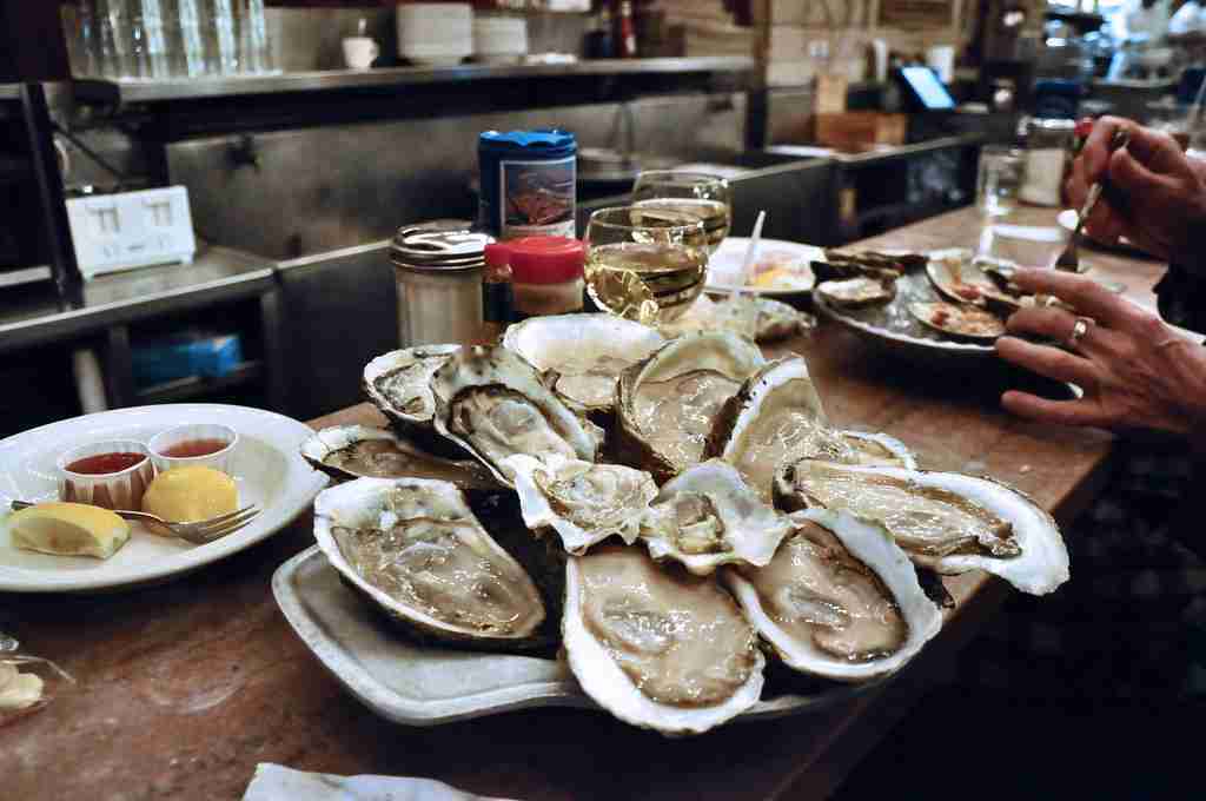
[request] From the camera, how far is the silver fork seen at (185, 530) in metres?
[reply] 0.653
[request] Check: the drinking glass seen at (645, 262) nearer than 1.9 m to camera? (Y/N)
[reply] Y
[request] Camera distance of the oyster shell seen at (939, 517) in metres?
[reply] 0.622
[request] i need the depth for the white ceramic platter seen at (437, 667)
Give it in metres.
[reply] 0.529
[request] Estimate the distance from the camera to the point at (419, 443). Give it in metres.
[reply] 0.662
